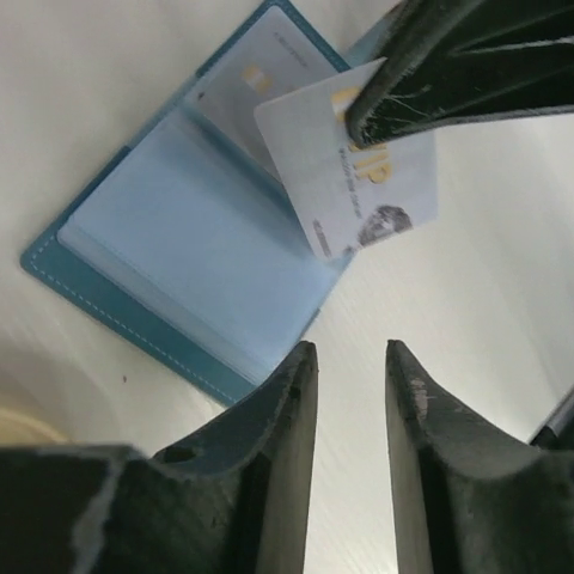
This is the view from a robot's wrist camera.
- Current distance from fingertips to the pale credit card at [361, 191], in mm?
= 65
- How far is the blue card holder at [101, 293] from where the fingertips are, in mm?
= 99
- In this image, how far are the gripper's fingertips from the silvery credit card at [273, 62], in mm?
= 135
